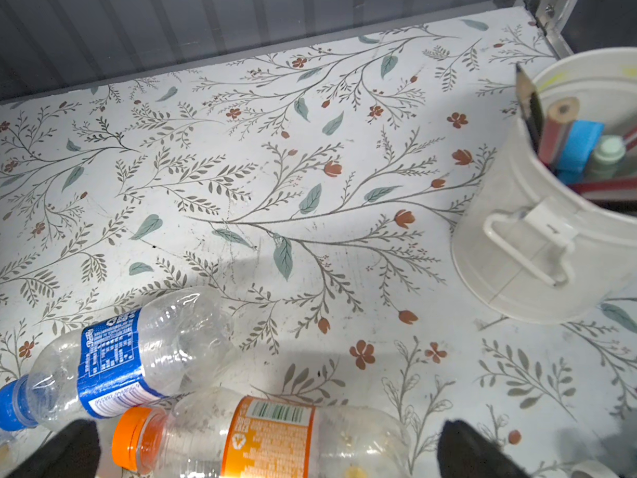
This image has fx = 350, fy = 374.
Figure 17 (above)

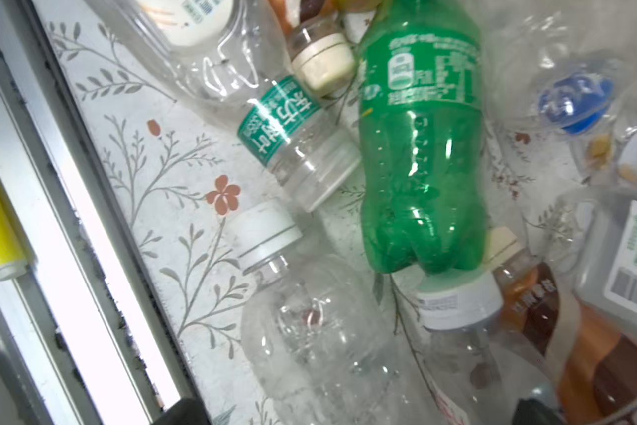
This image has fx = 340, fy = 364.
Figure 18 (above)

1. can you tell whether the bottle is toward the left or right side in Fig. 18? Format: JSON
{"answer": "right"}
